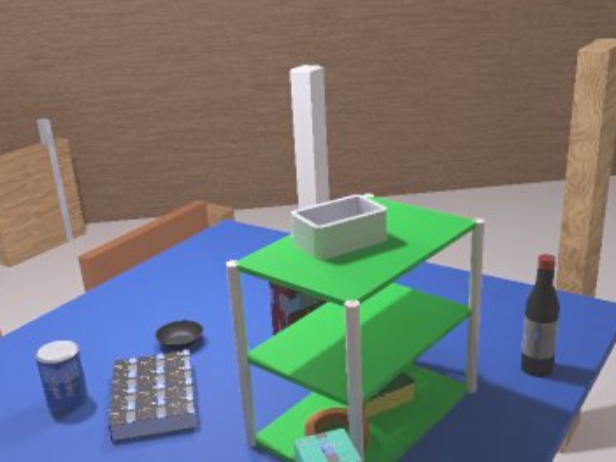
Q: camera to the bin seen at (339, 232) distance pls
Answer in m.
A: 1.11 metres
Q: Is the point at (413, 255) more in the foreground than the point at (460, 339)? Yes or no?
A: yes
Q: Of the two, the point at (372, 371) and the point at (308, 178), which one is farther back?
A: the point at (308, 178)
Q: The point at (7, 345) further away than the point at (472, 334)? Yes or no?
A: yes
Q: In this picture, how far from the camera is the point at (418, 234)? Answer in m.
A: 1.18 metres
